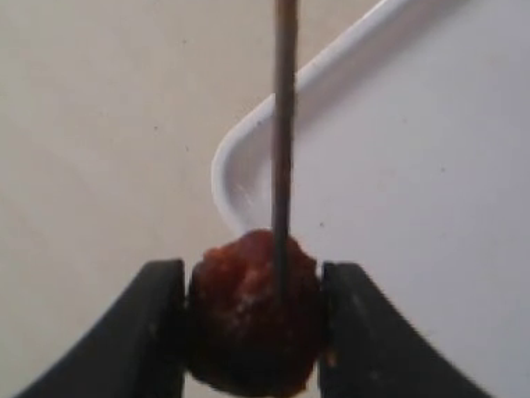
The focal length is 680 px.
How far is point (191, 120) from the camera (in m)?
0.31
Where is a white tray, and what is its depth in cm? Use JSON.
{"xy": [498, 125], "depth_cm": 25.3}
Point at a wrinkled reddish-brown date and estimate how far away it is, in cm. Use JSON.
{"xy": [255, 344], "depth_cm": 10.9}
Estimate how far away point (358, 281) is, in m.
0.11
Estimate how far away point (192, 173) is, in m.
0.31
